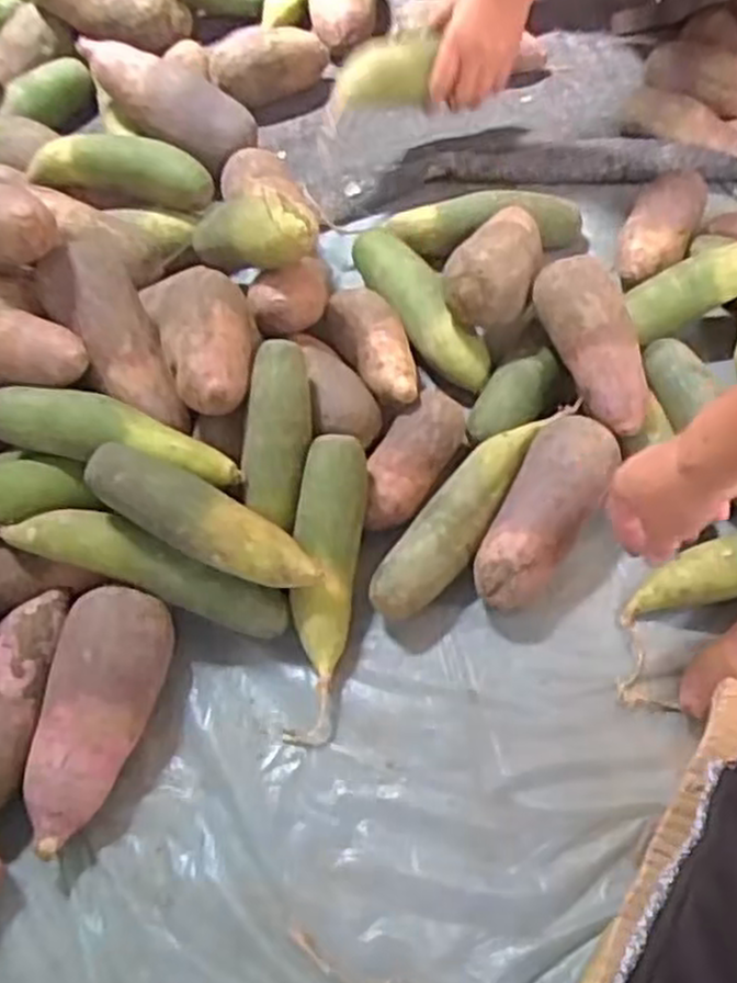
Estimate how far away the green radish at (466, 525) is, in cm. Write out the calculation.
Opposite edges: (567, 408), (402, 620)
True size ≈ 22.3 cm
Size in the image = sqrt((567 - 402)^2 + (620 - 408)^2) = 269 px
Focal length ≈ 860 px
Depth = focal length * true size / size in the image = 860 * 22.3 / 269 = 71.3 cm
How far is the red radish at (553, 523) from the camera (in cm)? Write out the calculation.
Opposite edges: (593, 419), (497, 610)
True size ≈ 17.3 cm
Size in the image = sqrt((593 - 497)^2 + (610 - 419)^2) = 214 px
Depth = focal length * true size / size in the image = 860 * 17.3 / 214 = 69.5 cm
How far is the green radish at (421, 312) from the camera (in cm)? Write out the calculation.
Opposite edges: (366, 231), (483, 387)
True size ≈ 18.1 cm
Size in the image = sqrt((483 - 366)^2 + (387 - 231)^2) = 195 px
Depth = focal length * true size / size in the image = 860 * 18.1 / 195 = 79.8 cm
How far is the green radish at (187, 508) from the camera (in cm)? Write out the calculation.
Opposite edges: (91, 457), (311, 586)
True size ≈ 18.4 cm
Size in the image = sqrt((311 - 91)^2 + (586 - 457)^2) = 255 px
Depth = focal length * true size / size in the image = 860 * 18.4 / 255 = 62.1 cm
